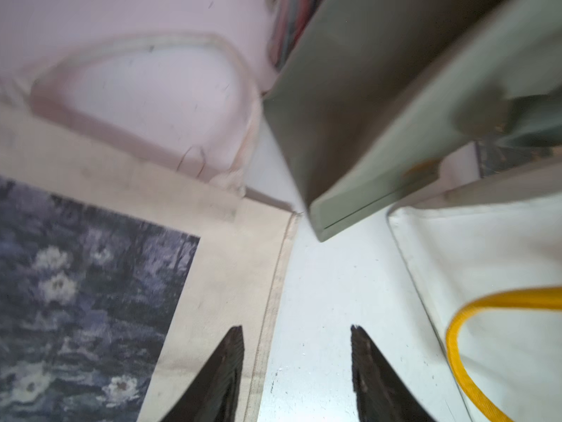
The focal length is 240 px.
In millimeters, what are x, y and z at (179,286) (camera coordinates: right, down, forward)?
(-94, 66, 229)

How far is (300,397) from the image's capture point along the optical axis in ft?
0.821

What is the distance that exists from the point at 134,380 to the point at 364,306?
0.243 meters

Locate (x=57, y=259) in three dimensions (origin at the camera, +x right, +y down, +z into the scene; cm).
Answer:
(-18.1, 3.6, 20.4)

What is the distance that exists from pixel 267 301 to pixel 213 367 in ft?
0.618

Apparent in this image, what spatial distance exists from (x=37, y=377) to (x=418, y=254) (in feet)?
1.311

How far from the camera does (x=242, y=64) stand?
325 mm

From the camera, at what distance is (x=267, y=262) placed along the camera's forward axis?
10.44 inches

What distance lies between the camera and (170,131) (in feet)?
0.906

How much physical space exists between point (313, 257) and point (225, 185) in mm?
132

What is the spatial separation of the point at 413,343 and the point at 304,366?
15.2 cm

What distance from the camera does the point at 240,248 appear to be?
25.8cm

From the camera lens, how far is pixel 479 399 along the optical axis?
0.262 metres

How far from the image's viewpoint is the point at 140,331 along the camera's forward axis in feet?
0.693

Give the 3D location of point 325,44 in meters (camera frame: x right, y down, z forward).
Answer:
(0.035, -0.122, 0.181)

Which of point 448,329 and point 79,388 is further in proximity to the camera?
point 448,329

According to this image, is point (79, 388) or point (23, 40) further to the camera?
point (23, 40)

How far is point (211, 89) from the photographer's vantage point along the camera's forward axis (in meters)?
0.303

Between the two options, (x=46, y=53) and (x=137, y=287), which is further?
(x=46, y=53)

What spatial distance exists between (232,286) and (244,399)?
0.306 feet

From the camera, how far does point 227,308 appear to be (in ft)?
0.787
